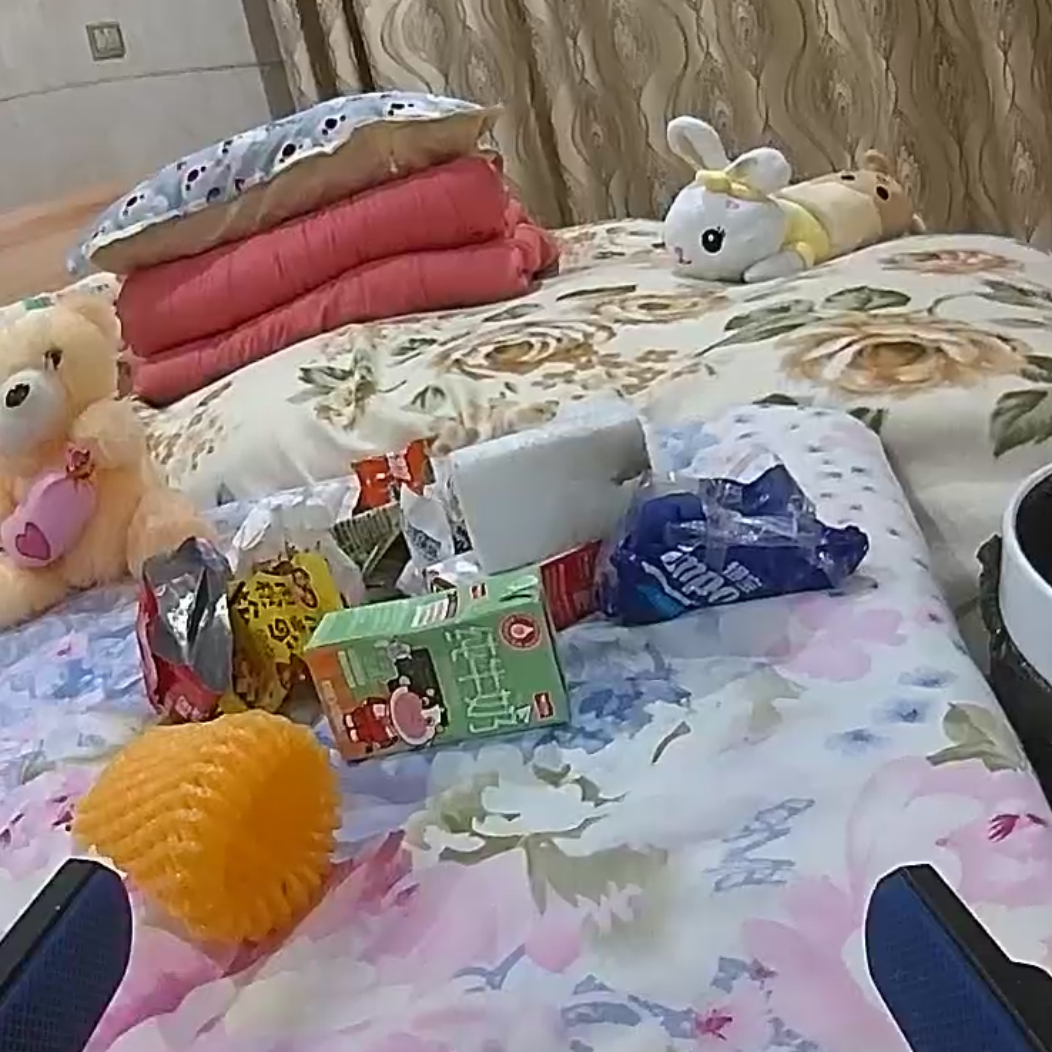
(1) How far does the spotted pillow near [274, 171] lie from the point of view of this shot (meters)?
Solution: 0.987 meters
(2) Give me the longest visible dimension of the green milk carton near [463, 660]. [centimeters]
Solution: 8.5 centimeters
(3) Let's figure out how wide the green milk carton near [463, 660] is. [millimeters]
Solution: 51 millimeters
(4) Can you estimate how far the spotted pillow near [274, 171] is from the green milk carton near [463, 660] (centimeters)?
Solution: 93.7 centimeters
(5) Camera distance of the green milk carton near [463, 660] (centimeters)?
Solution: 30.0 centimeters
